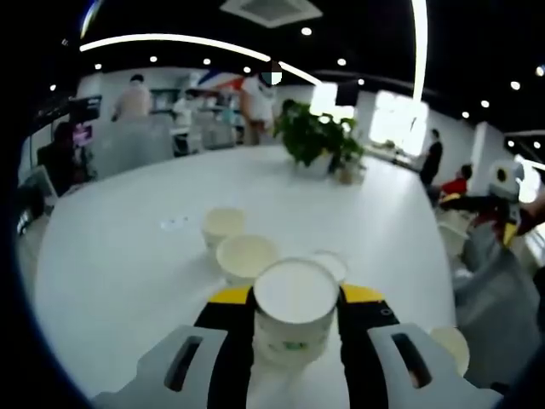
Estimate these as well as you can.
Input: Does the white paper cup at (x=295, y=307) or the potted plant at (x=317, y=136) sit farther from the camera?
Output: Seen from the camera, of the white paper cup at (x=295, y=307) and the potted plant at (x=317, y=136) the further one is the potted plant.
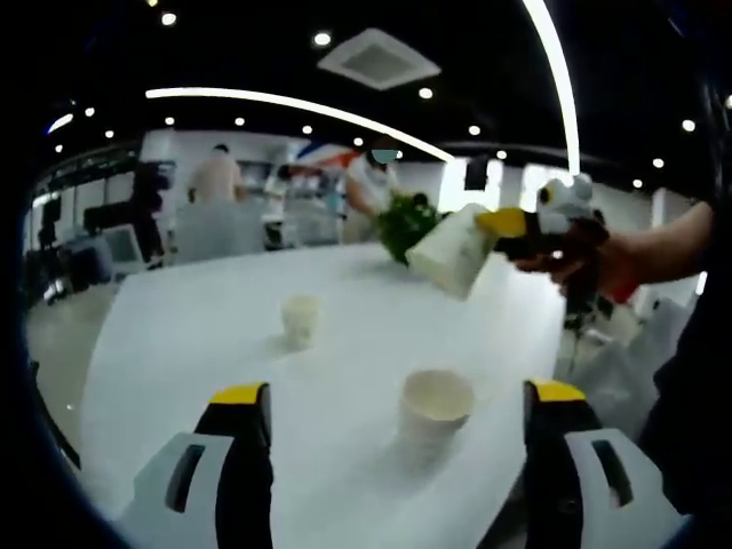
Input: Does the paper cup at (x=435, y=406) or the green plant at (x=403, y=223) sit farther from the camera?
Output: Seen from the camera, of the paper cup at (x=435, y=406) and the green plant at (x=403, y=223) the further one is the green plant.
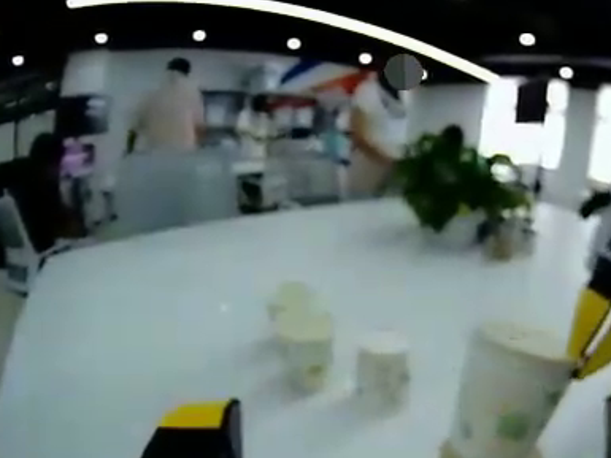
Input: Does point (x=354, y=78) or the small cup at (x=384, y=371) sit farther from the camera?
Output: Seen from the camera, of point (x=354, y=78) and the small cup at (x=384, y=371) the further one is point (x=354, y=78).
